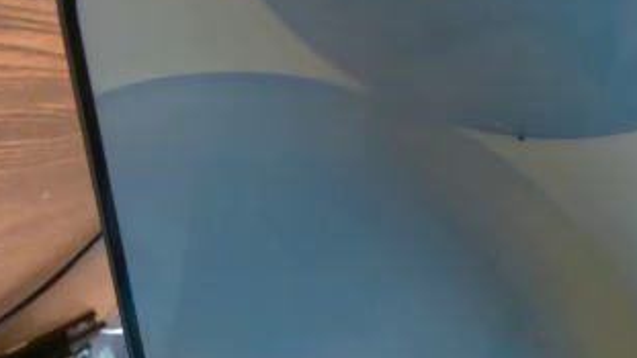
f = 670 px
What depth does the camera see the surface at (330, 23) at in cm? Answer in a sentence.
The photo places the surface at (330, 23) at a depth of 7.2 centimetres.
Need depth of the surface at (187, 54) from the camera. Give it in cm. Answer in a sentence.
Seen from the camera, the surface at (187, 54) lies at a depth of 7.7 centimetres.
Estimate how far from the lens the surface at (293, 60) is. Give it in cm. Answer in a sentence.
The depth of the surface at (293, 60) is 7.4 centimetres.
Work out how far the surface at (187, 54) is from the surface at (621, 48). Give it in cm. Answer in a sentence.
Taking depth into account, the surface at (187, 54) and the surface at (621, 48) are 4.6 centimetres apart.
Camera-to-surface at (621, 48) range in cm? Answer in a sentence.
The photo places the surface at (621, 48) at a depth of 6.5 centimetres.
